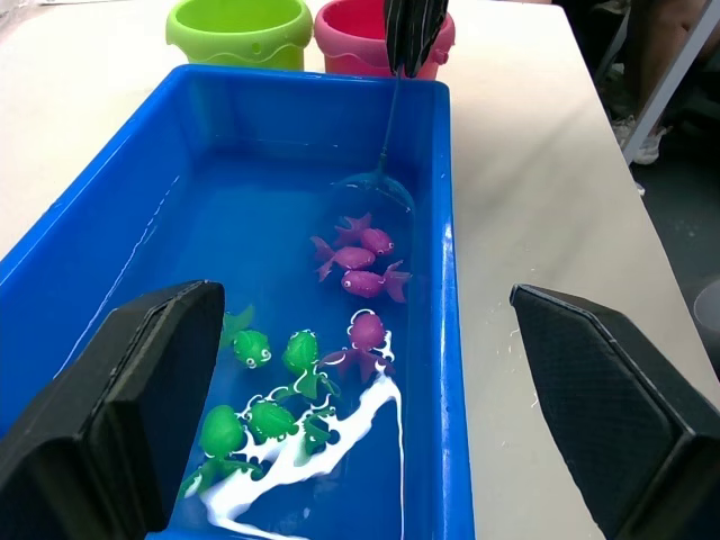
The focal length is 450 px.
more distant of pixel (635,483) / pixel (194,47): pixel (194,47)
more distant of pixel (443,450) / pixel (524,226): pixel (524,226)
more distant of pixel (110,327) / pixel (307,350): pixel (307,350)
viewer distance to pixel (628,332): 6.9cm
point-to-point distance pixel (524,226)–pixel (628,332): 26.0cm
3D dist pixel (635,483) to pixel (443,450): 8.0cm
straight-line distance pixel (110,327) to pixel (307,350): 14.5cm
